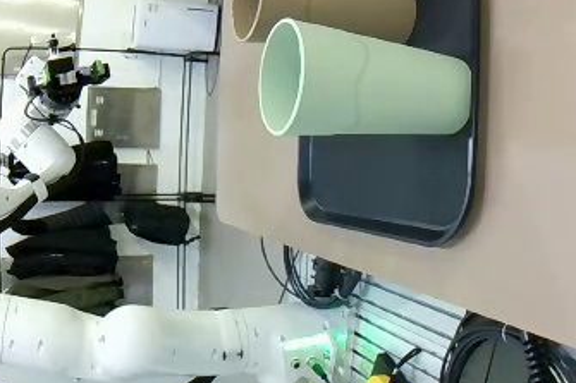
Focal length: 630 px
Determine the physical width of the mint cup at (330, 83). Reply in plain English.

Width-wise, the mint cup at (330, 83) comes in at 7.2 cm.

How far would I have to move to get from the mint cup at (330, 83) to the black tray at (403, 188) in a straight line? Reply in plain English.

The distance separating the mint cup at (330, 83) and the black tray at (403, 188) is roughly 19.3 cm.

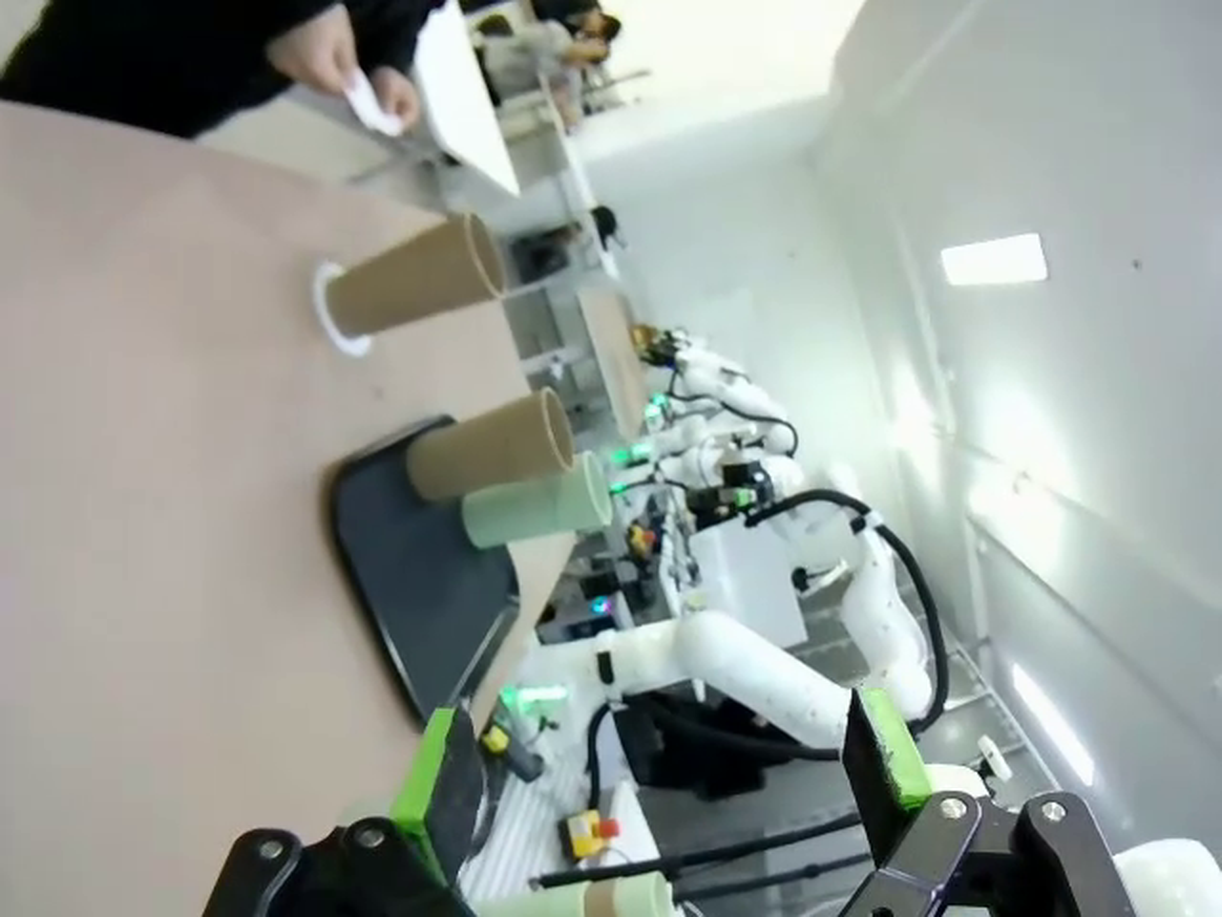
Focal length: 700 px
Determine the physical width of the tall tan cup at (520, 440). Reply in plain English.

Width-wise, the tall tan cup at (520, 440) comes in at 6.9 cm.

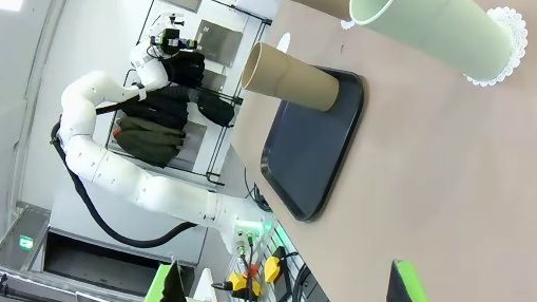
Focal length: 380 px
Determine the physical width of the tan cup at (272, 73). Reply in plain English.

Width-wise, the tan cup at (272, 73) comes in at 7.1 cm.

